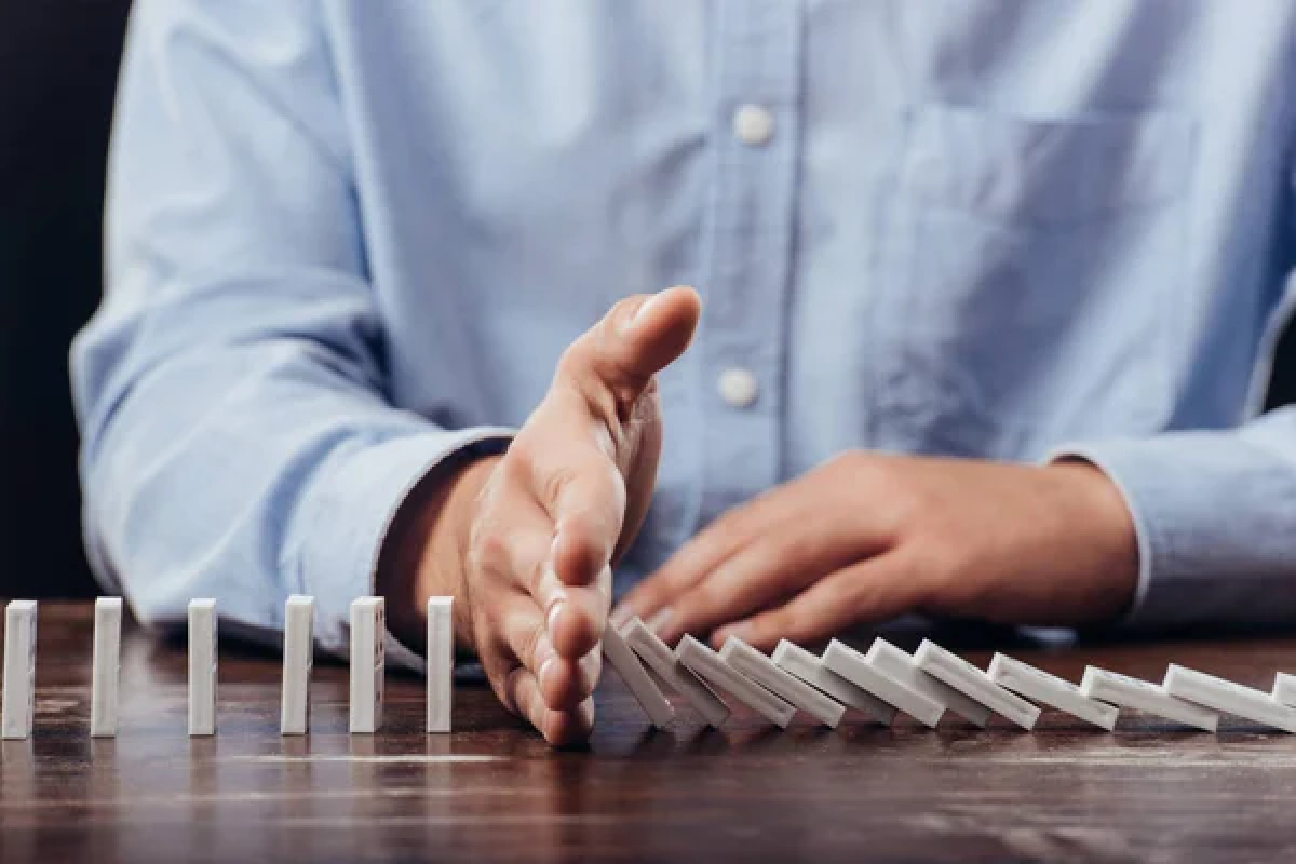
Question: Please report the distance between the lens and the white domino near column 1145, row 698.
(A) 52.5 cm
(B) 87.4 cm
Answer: B

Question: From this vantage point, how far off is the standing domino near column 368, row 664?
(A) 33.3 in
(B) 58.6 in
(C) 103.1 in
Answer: A

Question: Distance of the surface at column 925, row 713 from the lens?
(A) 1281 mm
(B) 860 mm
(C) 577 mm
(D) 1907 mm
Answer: B

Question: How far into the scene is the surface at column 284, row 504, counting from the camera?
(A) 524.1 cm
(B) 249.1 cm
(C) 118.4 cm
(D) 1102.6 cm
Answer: C

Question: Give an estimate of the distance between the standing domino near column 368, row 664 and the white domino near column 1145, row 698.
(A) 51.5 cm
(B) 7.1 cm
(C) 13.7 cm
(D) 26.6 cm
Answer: D

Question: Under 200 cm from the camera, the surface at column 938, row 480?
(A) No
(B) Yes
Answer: B

